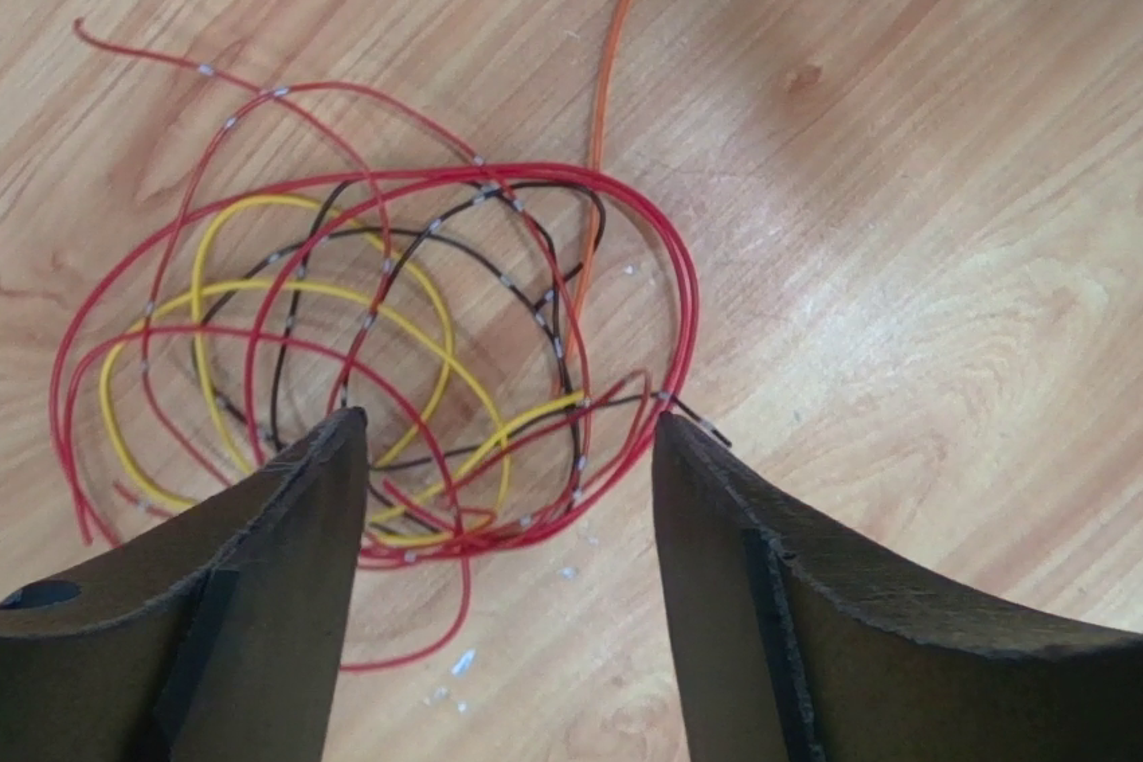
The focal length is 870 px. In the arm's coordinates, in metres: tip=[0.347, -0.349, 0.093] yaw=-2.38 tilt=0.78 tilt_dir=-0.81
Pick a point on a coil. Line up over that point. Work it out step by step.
Coil: pixel (507, 434)
Spot straight below the gripper: (509, 377)
Gap right in the image ~ -0.001 m
Gap up in the image ~ -0.016 m
Image right, in the arm's axes = (cos(yaw), sin(yaw)) = (cos(-2.38), sin(-2.38)) = (-0.724, -0.690)
Image up, in the arm's axes = (-sin(yaw), cos(yaw)) = (0.690, -0.724)
Move = gap right * image right + gap up * image up = -0.001 * (-0.724, -0.690) + (-0.016) * (0.690, -0.724) = (-0.010, 0.012) m
Goal = tip + move = (0.347, -0.349) + (-0.010, 0.012) = (0.337, -0.337) m
Distance to move = sqrt((-0.010)**2 + 0.012**2) = 0.016 m
Lined up already (within 0.02 m)? 0.016 < 0.02, so yes
